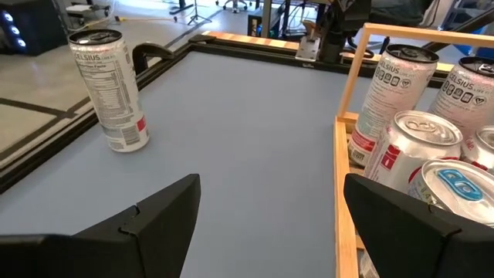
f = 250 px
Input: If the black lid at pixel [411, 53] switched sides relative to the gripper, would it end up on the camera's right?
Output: No
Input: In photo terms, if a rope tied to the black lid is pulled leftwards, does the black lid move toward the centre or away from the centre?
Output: Toward the centre
